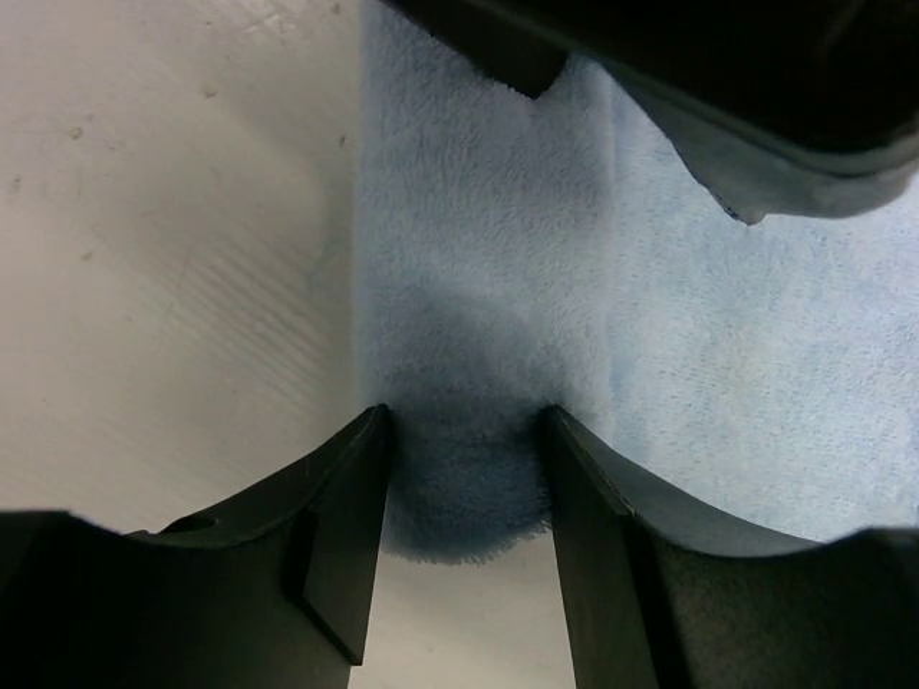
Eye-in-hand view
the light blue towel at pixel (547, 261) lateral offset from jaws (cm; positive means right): 2
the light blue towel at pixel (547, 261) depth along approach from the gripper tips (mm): 31
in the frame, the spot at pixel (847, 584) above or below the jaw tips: below
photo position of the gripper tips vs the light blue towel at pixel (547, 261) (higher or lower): lower
